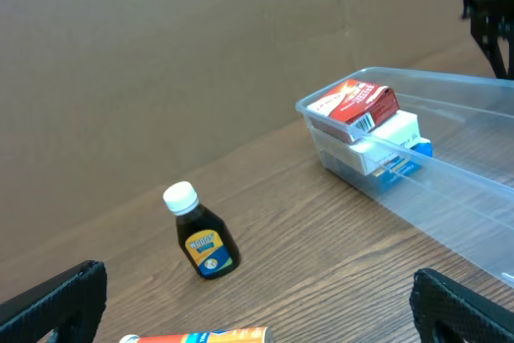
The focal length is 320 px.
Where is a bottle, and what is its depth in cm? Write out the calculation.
Position in the image: (208, 244)
Edge pixels: (173, 184), (225, 274)
Apparent size = √((225 - 173)² + (274 - 184)²) = 104 px
Physical size ≈ 11.3 cm
Distance from the camera = focal length × physical size / apparent size = 320 × 11.3 / 104 = 34.8 cm
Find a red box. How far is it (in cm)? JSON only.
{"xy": [360, 104], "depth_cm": 34.6}
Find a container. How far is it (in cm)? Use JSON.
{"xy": [485, 196], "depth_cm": 20.7}
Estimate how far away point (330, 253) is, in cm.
32.2
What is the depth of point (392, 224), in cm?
32.4
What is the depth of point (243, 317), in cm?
29.6
